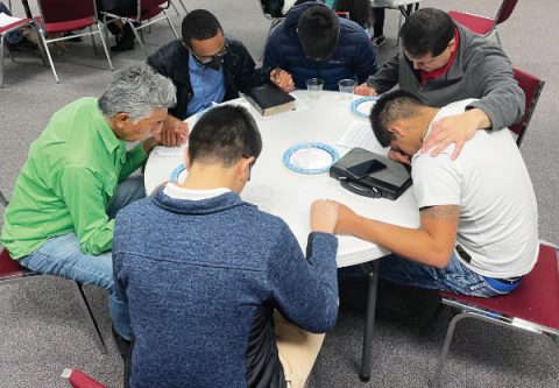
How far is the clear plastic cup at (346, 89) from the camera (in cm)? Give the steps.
Endpoints: (347, 79), (347, 100)
Actual size ≈ 9.8 cm
Apparent size = 100 - 79 = 21 px
Focal length ≈ 490 px
Depth = focal length × actual size / apparent size = 490 × 9.8 / 21 = 228.7 cm
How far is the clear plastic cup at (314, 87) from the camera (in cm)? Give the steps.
Endpoints: (314, 78), (314, 99)
Actual size ≈ 9.6 cm
Apparent size = 99 - 78 = 21 px
Depth = focal length × actual size / apparent size = 490 × 9.6 / 21 = 224.0 cm
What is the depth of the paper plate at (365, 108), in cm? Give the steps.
Endpoints: (350, 103), (375, 103)
Actual size ≈ 10.4 cm
Apparent size = 375 - 350 = 25 px
Depth = focal length × actual size / apparent size = 490 × 10.4 / 25 = 203.8 cm
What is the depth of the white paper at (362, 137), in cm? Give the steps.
Endpoints: (337, 141), (388, 150)
Actual size ≈ 19.3 cm
Apparent size = √((388 - 337)² + (150 - 141)²) = 52 px
Depth = focal length × actual size / apparent size = 490 × 19.3 / 52 = 181.9 cm
